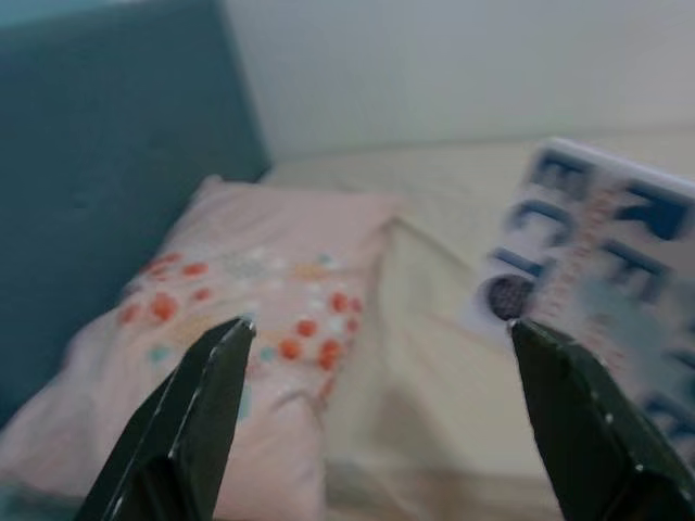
<question>how much further back is the spot at x=466, y=257 compared to the spot at x=348, y=339
[cm] Answer in a sentence.</question>
<answer>The extra depth of the spot at x=466, y=257 over the spot at x=348, y=339 is 16 centimetres.</answer>
<question>how much further back is the spot at x=253, y=485 compared to the spot at x=590, y=436
[cm] Answer in a sentence.</question>
<answer>The extra depth of the spot at x=253, y=485 over the spot at x=590, y=436 is 41 centimetres.</answer>
<question>how much further back is the spot at x=75, y=486 compared to the spot at x=147, y=456
[cm] Answer in a sentence.</question>
<answer>The extra depth of the spot at x=75, y=486 over the spot at x=147, y=456 is 43 centimetres.</answer>
<question>i need the depth for the spot at x=198, y=363
[cm] Answer in a sentence.</question>
<answer>The z-distance from the camera to the spot at x=198, y=363 is 8 centimetres.</answer>
